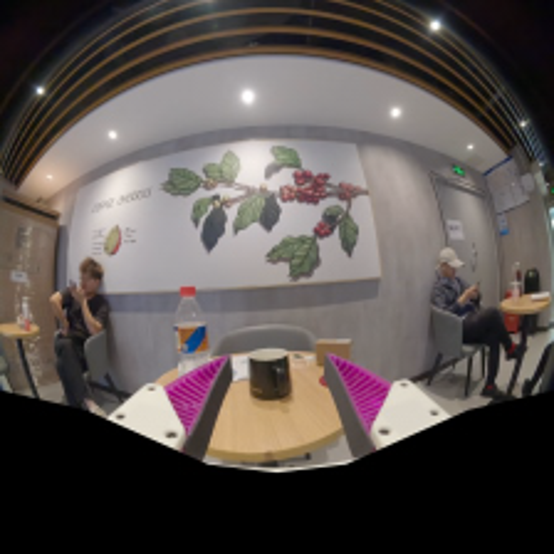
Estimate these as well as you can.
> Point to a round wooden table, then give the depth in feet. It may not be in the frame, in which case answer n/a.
(268, 426), 1.0 ft
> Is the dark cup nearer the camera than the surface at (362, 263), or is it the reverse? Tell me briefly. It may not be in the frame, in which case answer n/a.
Pretty sure it's the dark cup.
